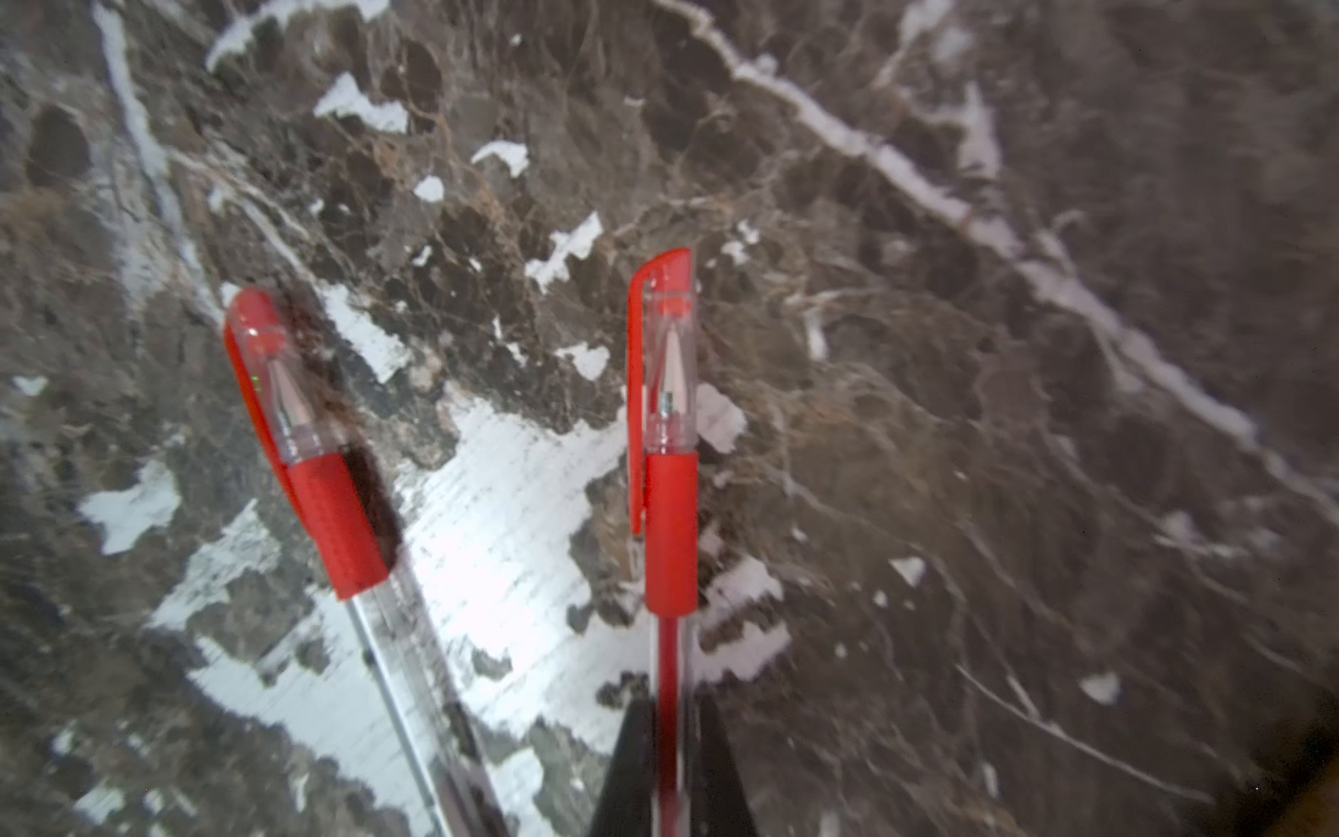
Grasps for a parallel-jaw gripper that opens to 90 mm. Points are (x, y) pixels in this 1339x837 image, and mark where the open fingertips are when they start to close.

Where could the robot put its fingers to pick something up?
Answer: [[241, 482], [383, 411]]

